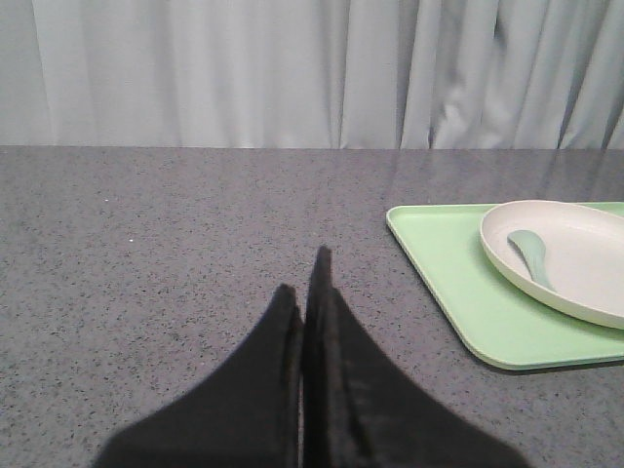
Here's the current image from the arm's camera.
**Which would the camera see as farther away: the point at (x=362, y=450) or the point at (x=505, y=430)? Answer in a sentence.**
The more distant is the point at (x=505, y=430).

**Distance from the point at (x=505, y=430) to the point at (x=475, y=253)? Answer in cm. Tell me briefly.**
Somewhere around 22.8 centimeters.

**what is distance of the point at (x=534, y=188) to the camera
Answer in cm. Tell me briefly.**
Roughly 71.9 centimeters.

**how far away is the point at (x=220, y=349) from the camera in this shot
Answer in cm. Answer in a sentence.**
The depth is 38.0 centimeters.

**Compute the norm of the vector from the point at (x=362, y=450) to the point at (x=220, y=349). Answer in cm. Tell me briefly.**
Looks like 33.9 centimeters.

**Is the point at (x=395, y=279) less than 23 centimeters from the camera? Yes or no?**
No

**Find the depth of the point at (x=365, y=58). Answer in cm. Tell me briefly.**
About 73.3 centimeters.

